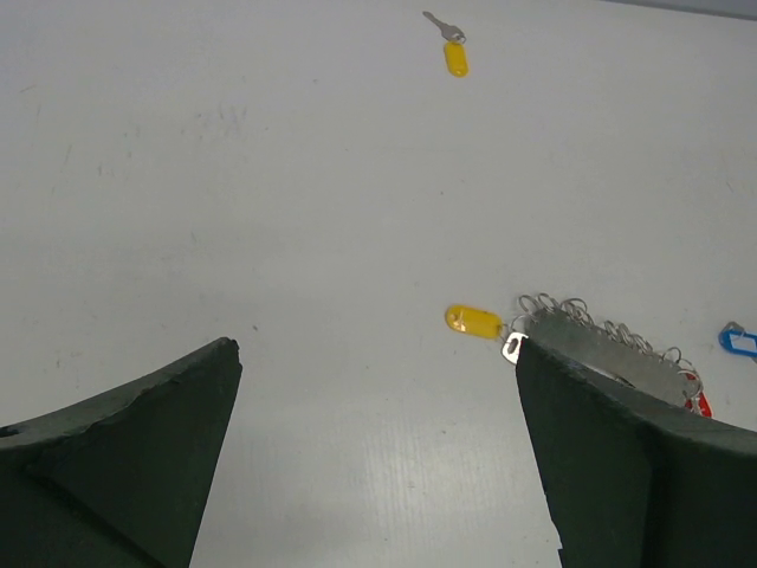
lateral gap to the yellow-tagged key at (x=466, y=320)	right 71 millimeters
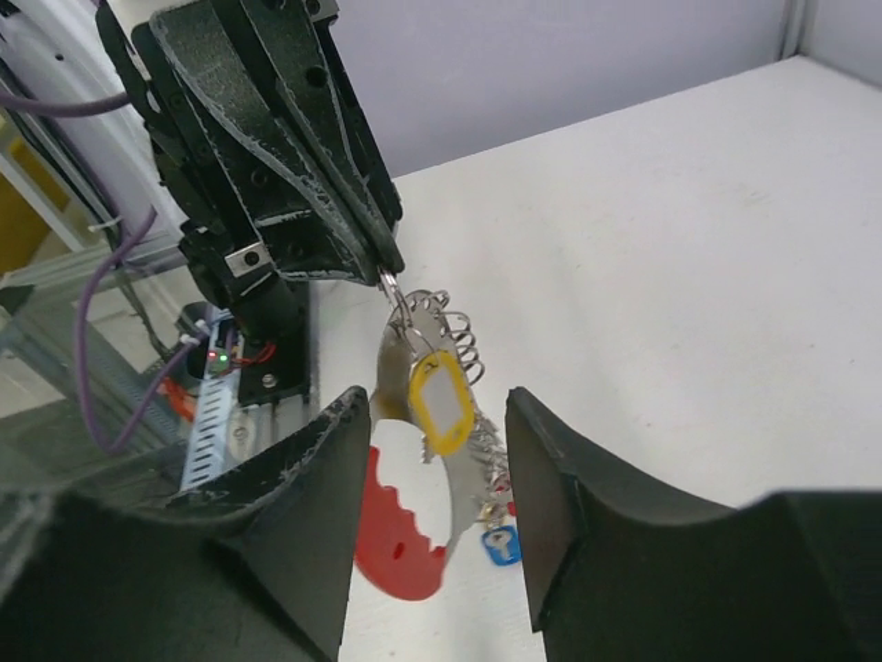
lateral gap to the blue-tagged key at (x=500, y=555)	right 38 millimeters
